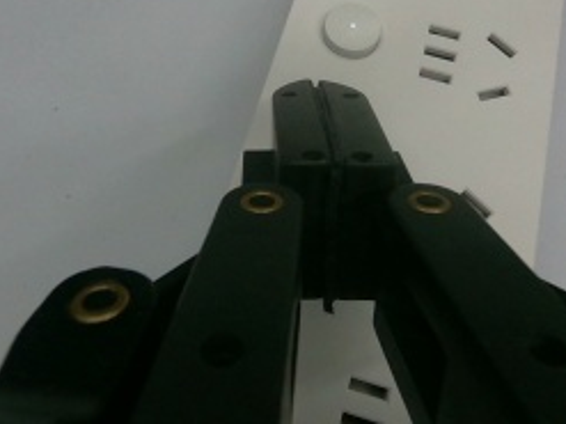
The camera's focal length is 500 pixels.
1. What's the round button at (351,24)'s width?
1.4 centimetres
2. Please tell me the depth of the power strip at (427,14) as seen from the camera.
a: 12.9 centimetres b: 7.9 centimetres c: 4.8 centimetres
a
